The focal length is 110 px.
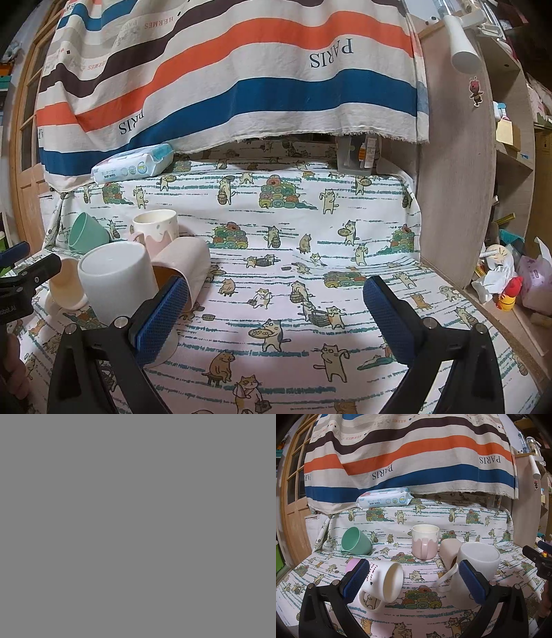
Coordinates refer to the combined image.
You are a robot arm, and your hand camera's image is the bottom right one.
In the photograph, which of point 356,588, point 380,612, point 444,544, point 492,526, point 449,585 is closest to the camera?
point 356,588

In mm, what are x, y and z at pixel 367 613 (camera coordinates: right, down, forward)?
(-83, 150, 132)

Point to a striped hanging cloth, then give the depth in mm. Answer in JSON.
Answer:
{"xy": [414, 457], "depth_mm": 363}

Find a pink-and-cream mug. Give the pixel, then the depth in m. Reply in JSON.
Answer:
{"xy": [425, 541], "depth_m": 0.284}

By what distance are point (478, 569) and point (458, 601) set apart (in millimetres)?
78

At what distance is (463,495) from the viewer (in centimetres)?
53.2

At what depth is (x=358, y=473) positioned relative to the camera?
36.4 cm

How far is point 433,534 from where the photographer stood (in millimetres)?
287

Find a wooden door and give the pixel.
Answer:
(291, 500)

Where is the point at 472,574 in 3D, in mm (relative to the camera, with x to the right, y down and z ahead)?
(51, 40, 76)

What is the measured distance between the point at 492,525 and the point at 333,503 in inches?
28.55

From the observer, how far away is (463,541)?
0.438 m

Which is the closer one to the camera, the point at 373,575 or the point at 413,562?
the point at 373,575

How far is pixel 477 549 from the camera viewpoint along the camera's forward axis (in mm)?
148

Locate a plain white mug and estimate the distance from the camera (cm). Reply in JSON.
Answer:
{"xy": [477, 565], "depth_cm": 11.6}

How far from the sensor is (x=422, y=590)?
0.658 feet

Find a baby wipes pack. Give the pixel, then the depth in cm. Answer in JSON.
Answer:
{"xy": [384, 499], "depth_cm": 35.7}

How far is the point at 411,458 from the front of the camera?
1.201ft

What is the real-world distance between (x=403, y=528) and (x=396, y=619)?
0.305 m

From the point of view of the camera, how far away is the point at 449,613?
0.444 feet

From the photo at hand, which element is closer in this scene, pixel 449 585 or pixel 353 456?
pixel 449 585

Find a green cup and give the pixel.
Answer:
(355,541)

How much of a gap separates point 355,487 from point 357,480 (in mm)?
34
